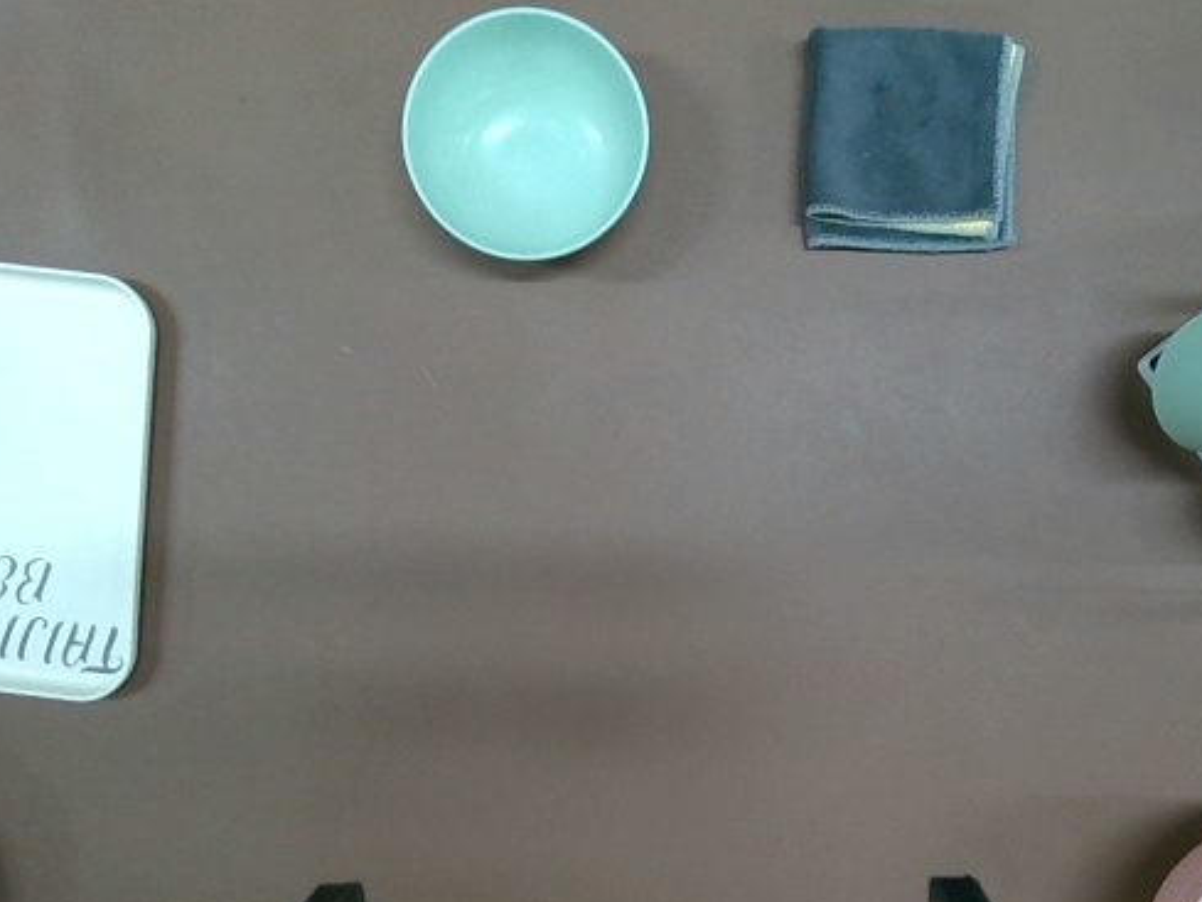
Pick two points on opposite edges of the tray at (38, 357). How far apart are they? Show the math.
Actual size ≈ 26.7 cm
Edge pixels: (38, 269), (38, 694)
Apparent size = 694 - 269 = 425 px
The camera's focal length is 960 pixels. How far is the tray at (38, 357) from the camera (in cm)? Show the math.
Distance = focal length * actual size / apparent size = 960 * 26.7 / 425 = 60.3 cm
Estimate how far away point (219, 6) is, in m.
0.566
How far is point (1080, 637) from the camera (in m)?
0.589
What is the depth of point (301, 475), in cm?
59.1
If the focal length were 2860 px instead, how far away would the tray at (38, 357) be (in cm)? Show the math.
Distance = focal length * actual size / apparent size = 2860 * 26.7 / 425 = 179.7 cm
